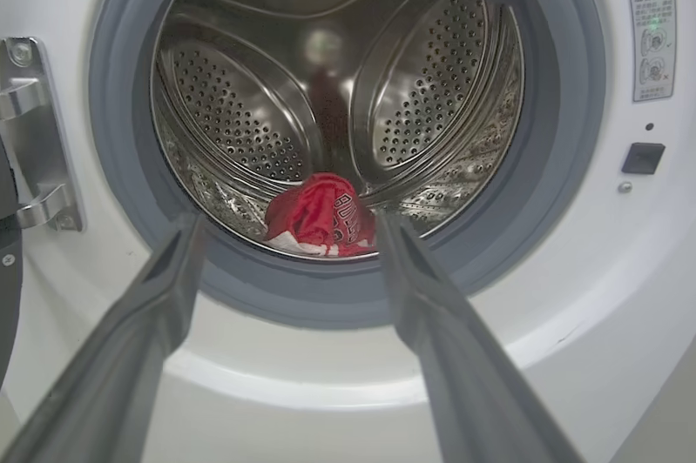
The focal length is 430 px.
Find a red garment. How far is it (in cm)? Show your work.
Location: (320, 220)
Opposite edges: (318, 255), (321, 173)
Apparent span = √((321 - 318)² + (255 - 173)²) = 82 px
True span ≈ 8.6 cm
Distance from the camera = focal length · true span / apparent span = 430 · 8.6 / 82 = 45.1 cm
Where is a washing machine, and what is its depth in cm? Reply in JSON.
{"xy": [56, 70], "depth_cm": 27.4}
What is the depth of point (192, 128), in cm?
68.2
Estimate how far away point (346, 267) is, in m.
0.427
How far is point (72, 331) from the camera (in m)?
0.358
